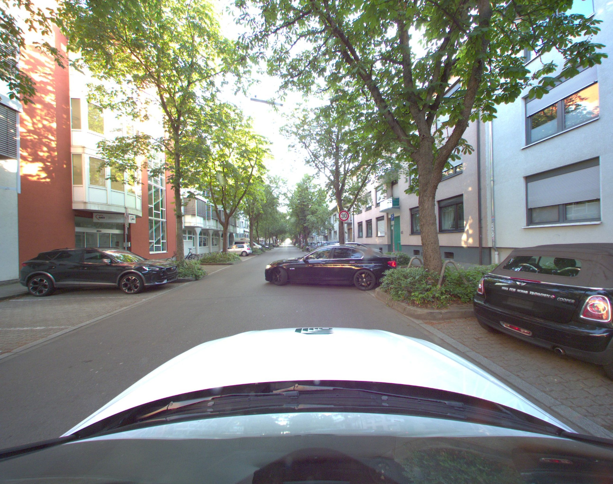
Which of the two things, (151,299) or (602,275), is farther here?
(151,299)

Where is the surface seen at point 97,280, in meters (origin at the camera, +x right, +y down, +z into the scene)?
(-7.02, 1.28, 7.54)

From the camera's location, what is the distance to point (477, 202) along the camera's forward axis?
1095 centimetres

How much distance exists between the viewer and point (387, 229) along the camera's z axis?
2102cm

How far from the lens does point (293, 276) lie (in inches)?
316

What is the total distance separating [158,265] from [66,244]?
24.8 ft

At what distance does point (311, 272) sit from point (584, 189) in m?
8.83

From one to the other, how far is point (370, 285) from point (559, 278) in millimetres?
4804

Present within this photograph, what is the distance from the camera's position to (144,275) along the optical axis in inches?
302

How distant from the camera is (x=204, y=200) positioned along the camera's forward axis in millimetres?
26031

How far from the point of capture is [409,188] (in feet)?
23.8

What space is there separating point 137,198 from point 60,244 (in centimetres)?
483

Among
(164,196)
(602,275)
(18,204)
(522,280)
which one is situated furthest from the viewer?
(164,196)

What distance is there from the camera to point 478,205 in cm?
1088

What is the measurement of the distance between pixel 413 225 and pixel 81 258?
709 inches

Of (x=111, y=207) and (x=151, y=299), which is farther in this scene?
(x=111, y=207)

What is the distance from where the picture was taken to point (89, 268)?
7.50m

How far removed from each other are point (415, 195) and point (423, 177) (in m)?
12.1

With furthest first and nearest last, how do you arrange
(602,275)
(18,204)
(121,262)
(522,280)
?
1. (18,204)
2. (121,262)
3. (522,280)
4. (602,275)

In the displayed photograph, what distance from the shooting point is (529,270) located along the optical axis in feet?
10.2

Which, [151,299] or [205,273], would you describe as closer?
[151,299]

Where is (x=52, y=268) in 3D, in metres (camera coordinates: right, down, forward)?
(-8.29, 0.88, 7.36)

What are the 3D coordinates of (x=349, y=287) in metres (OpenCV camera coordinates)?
(1.29, 1.56, 7.71)
